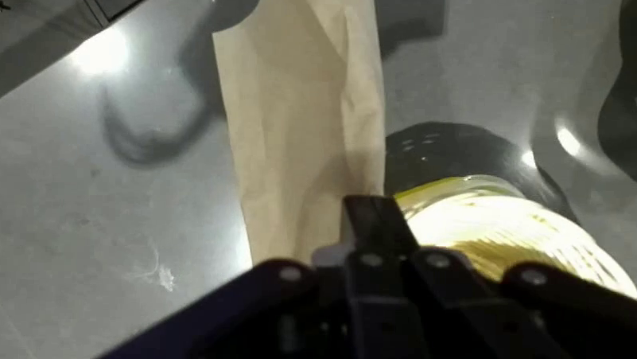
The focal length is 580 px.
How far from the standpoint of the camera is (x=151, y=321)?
42.2 centimetres

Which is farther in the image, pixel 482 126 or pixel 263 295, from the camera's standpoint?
pixel 482 126

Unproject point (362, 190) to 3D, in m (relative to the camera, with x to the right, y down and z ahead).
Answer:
(0.013, 0.003, 0.179)

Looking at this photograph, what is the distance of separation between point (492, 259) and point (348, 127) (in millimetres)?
210

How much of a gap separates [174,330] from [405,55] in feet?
1.088

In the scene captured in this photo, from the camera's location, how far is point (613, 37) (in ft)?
1.334

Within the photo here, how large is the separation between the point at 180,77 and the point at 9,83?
1038 mm

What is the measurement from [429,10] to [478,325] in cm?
33.1

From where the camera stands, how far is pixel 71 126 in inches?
15.76

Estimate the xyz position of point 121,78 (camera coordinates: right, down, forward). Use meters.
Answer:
(-0.138, -0.071, 0.397)

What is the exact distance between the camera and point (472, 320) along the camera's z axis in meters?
0.102

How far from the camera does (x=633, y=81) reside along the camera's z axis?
411mm

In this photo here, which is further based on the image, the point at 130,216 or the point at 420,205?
the point at 130,216

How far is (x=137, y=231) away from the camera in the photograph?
412 millimetres

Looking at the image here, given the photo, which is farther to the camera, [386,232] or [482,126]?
[482,126]

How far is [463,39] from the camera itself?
1.318ft

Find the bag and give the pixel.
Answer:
[300, 80]

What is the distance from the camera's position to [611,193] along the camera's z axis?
0.421 meters
